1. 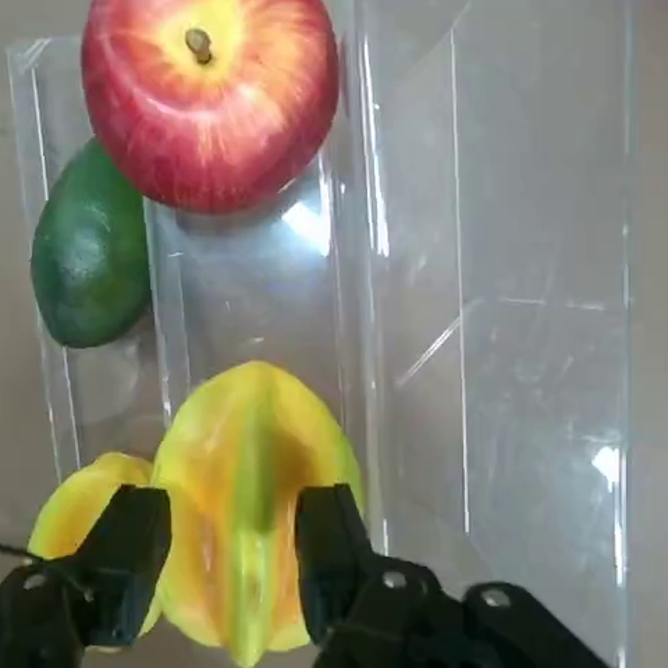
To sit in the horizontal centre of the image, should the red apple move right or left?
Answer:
Right
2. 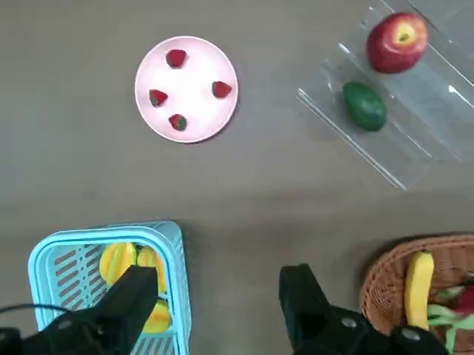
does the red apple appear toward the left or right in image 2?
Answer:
Right
